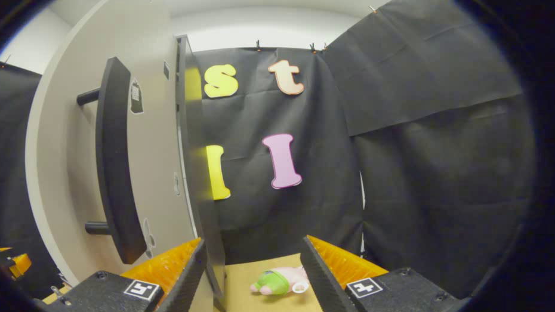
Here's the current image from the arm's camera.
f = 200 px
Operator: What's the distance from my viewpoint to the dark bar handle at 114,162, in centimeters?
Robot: 7 cm
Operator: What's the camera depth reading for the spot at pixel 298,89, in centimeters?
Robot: 108 cm
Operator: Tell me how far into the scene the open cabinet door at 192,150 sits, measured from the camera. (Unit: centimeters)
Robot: 43 cm
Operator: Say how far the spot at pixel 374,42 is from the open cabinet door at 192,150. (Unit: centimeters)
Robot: 104 cm
